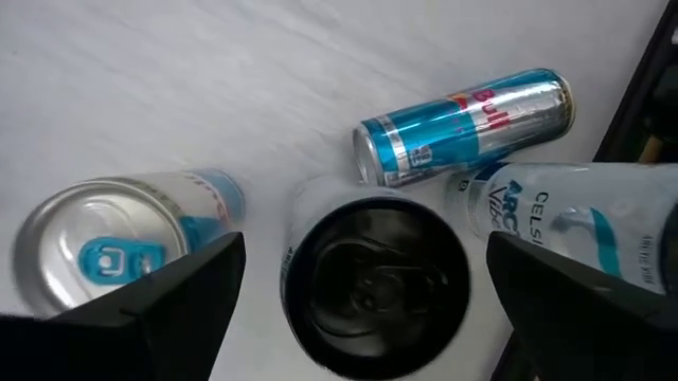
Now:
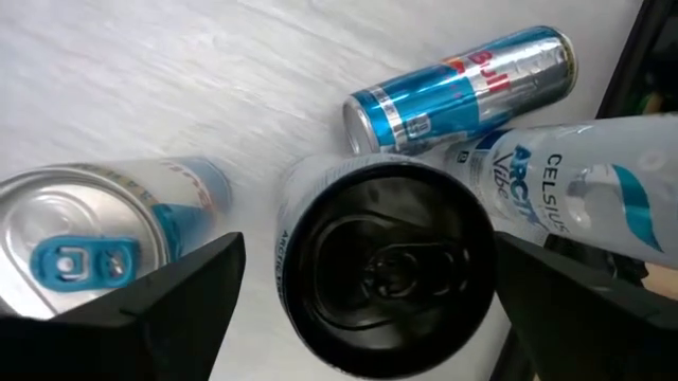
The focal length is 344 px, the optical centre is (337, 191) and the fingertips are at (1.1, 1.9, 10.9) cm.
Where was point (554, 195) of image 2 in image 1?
[540, 229]
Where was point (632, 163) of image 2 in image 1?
[606, 208]
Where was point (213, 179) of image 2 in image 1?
[229, 191]
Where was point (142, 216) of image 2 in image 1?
[170, 225]
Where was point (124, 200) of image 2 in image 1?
[157, 210]
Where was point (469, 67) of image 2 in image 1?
[472, 103]
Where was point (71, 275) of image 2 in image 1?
[109, 271]
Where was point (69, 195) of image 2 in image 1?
[112, 203]
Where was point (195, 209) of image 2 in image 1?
[213, 220]
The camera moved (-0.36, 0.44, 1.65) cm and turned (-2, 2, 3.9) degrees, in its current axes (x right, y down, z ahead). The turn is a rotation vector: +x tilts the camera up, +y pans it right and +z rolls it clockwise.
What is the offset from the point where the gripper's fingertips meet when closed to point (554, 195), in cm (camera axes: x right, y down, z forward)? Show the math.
Match in image 1: (540, 229)
Lens distortion: small
With the camera's turn undone = (540, 229) rotated by (2, -2, -3.9) degrees = (525, 203)
Parallax in x = 525 - 554 = -29 px
Pixels from centre = 525 - 337 = 188 px
Depth = (focal length · move right - pixels from centre · move ahead) / parallax = (344 · (-0.36) - 188 · 1.65) / (-29) = (-123.84 - 310.2) / (-29) = -434.04 / (-29) = 15.0 cm
Right of the camera = (x - centre x) · depth / focal length = (554 - 337) · 15.0 / 344 = 9.5 cm
Down from the camera = (y - centre y) · depth / focal length = (195 - 191) · 15.0 / 344 = 0.2 cm
Offset = (right, down, depth) - fingertips = (9.5, 0.2, 15.0) - (1.1, 1.9, 10.9) = (8.4, -1.7, 4.1) cm
Between the fingers? no
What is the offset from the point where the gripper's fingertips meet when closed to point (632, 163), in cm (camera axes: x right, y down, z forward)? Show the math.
Match in image 1: (606, 208)
Lens distortion: small
With the camera's turn undone = (606, 208) rotated by (2, -2, -3.9) degrees = (587, 178)
Parallax in x = 587 - 632 = -45 px
Pixels from centre = 587 - 337 = 250 px
Depth = (focal length · move right - pixels from centre · move ahead) / parallax = (344 · (-0.36) - 250 · 1.65) / (-45) = (-123.84 - 412.5) / (-45) = -536.34 / (-45) = 11.9 cm
Right of the camera ≈ 10.4 cm
Down from the camera ≈ -1.0 cm
Offset = (right, down, depth) - fingertips = (10.4, -1.0, 11.9) - (1.1, 1.9, 10.9) = (9.3, -2.9, 1.0) cm
Between the fingers? no
